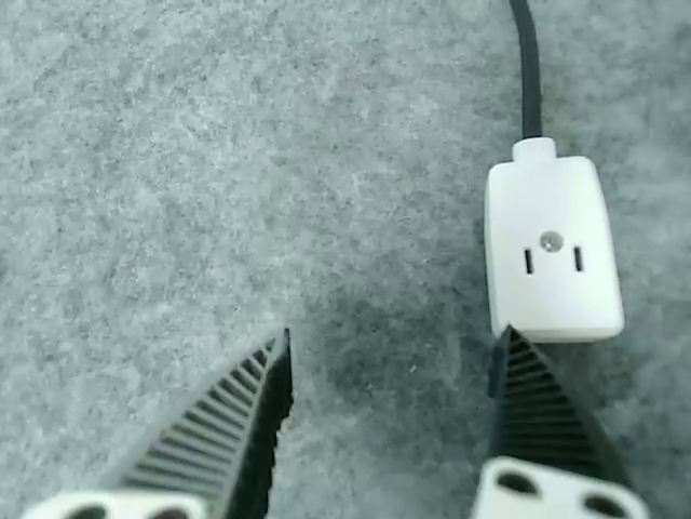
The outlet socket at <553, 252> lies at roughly 123 mm from the camera.
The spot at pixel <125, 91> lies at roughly 181 mm from the camera.
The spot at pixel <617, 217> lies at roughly 140 mm from the camera.
